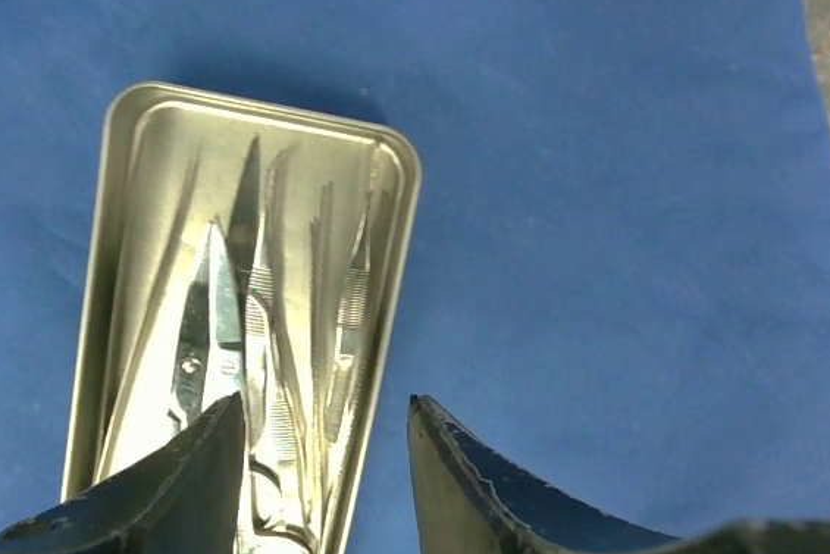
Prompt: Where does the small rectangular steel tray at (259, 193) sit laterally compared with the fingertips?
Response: left 0.8 inches

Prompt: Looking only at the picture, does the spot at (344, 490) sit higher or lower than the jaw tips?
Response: lower

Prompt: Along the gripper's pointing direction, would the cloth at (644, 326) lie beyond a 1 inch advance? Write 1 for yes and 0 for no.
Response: 1

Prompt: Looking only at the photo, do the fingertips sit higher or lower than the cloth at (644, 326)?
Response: lower

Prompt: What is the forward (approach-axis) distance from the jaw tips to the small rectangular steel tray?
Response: about 3.1 inches

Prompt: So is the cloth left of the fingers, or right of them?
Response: right

